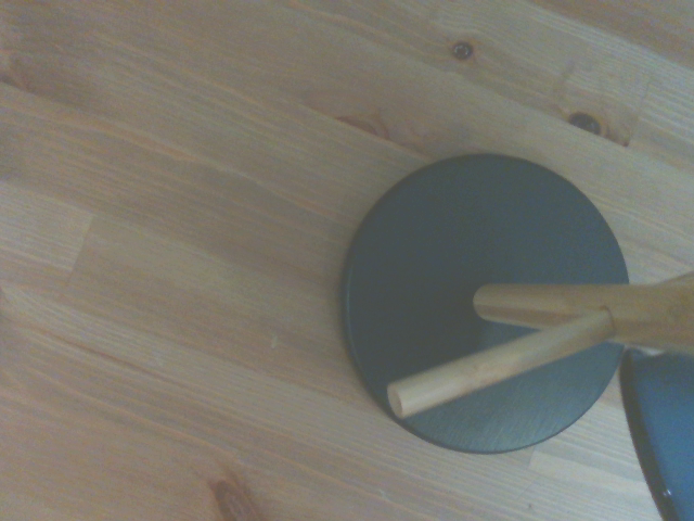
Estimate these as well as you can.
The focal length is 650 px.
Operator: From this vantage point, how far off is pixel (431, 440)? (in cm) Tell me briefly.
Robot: 32.5 centimetres.
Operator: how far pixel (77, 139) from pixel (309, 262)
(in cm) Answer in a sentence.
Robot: It's about 13.1 centimetres.
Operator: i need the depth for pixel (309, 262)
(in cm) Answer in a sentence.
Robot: I'd say 34.3 centimetres.
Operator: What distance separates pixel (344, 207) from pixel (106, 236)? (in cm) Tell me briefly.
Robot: Somewhere around 12.1 centimetres.
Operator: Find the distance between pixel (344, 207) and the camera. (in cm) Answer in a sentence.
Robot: I'd estimate 34.7 centimetres.
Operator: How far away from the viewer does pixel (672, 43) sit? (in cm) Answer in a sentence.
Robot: It's roughly 37.5 centimetres from the lens.
